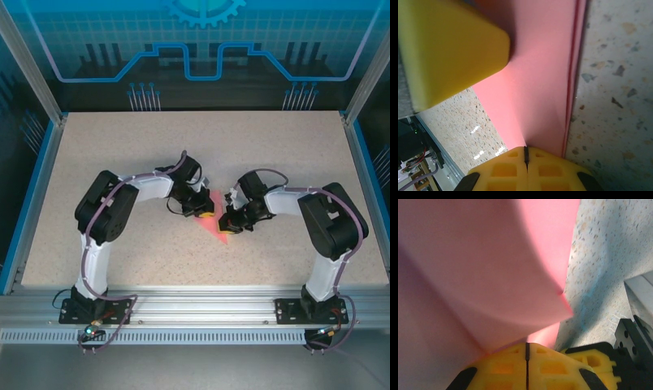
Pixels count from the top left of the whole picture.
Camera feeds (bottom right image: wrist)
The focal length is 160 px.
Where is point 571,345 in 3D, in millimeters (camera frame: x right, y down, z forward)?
(49, 54, 162)

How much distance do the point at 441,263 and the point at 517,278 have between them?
2.9cm

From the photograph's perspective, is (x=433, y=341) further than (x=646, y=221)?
No

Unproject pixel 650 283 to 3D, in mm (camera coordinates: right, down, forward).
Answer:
(68, -6, 83)

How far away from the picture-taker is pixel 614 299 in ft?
0.64

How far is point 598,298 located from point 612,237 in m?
0.06

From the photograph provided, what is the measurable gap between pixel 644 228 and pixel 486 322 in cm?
17.6

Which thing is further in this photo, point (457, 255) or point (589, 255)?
point (589, 255)

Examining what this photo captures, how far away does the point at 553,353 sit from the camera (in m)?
0.07

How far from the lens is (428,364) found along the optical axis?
0.06 m

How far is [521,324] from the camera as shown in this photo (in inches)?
3.12

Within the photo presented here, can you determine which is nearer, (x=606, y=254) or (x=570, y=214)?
(x=570, y=214)

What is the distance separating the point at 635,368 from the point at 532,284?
109 millimetres

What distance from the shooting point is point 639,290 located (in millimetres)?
83

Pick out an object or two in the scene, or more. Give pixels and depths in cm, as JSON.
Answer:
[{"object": "paper", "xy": [498, 270], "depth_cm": 5.7}]

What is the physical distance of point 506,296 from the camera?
0.07m

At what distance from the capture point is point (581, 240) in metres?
0.09

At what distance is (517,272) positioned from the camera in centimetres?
6.3
